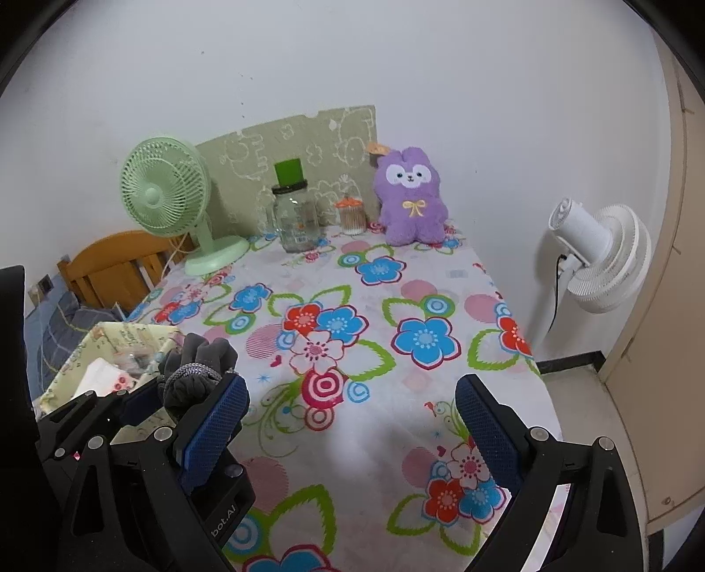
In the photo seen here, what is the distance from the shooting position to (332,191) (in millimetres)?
608

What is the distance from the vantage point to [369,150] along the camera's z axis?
52.7 centimetres

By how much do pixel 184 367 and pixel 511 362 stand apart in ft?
0.989

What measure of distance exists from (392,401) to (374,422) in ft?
0.096

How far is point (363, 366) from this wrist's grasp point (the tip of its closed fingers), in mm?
164

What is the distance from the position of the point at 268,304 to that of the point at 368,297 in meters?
0.154

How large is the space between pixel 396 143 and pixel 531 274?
1.776 ft

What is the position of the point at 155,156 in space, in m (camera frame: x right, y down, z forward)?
(-0.355, -0.264, 0.347)

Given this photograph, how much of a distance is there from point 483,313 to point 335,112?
0.508 meters

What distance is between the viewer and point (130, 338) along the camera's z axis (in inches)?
9.76

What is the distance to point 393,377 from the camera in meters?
0.271

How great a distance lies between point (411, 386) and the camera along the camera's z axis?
0.258m

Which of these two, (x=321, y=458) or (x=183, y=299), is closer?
(x=321, y=458)

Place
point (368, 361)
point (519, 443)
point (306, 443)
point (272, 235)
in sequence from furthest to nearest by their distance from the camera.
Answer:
point (272, 235) → point (368, 361) → point (306, 443) → point (519, 443)

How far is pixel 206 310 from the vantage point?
42.2cm

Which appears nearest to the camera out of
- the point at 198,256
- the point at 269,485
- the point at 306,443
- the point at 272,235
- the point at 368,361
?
the point at 269,485

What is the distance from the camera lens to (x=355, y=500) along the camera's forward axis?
174 millimetres

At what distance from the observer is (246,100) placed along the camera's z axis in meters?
0.470

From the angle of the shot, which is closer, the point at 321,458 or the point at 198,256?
the point at 321,458

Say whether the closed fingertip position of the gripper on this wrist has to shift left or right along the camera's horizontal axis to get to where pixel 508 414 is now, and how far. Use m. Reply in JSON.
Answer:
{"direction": "right", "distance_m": 0.054}

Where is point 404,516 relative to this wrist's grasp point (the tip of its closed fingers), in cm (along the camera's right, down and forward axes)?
(4.0, 12.8, 2.7)

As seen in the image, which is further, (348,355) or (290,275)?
(290,275)

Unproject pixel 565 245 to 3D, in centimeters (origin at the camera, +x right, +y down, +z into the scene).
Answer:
(49.7, -13.0, 47.2)

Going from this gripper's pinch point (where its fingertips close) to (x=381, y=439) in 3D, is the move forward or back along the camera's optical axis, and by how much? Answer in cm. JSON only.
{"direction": "forward", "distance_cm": 8.8}

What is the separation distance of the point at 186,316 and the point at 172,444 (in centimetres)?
42.6

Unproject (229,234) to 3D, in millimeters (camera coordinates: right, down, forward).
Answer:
(-335, -186, 687)

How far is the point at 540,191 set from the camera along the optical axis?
1.762 feet
